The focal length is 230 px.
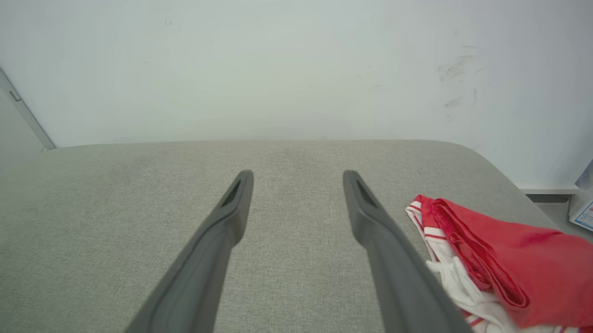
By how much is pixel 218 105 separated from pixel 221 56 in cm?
14.1

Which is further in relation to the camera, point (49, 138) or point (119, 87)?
point (49, 138)

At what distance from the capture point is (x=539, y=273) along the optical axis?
19.8 centimetres

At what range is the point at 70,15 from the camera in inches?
23.13

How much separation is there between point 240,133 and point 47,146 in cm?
80.6

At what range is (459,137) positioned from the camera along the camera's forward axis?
665 mm

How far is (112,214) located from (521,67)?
93.1cm

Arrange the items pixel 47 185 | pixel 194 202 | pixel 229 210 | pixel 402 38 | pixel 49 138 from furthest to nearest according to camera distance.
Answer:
pixel 49 138 → pixel 402 38 → pixel 47 185 → pixel 194 202 → pixel 229 210

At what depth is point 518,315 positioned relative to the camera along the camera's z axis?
0.562ft

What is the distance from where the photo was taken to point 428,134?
67.1 cm

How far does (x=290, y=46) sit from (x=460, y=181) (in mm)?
489

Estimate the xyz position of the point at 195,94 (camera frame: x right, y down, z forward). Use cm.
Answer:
(-30.1, -21.0, 67.8)

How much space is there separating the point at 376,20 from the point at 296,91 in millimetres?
260

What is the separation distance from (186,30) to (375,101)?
21.29 inches

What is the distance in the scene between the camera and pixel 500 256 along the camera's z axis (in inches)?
8.21

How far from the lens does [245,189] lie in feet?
0.298

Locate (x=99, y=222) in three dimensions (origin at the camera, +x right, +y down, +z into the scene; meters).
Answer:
(-0.282, 0.085, 0.316)

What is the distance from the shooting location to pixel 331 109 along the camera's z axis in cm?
66.1

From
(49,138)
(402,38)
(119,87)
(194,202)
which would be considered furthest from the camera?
(49,138)

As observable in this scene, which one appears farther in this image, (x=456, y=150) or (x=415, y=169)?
(x=456, y=150)

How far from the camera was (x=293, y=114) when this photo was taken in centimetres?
68.1

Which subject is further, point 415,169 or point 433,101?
point 433,101

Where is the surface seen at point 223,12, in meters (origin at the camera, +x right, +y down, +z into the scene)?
(-0.180, -0.377, 0.555)
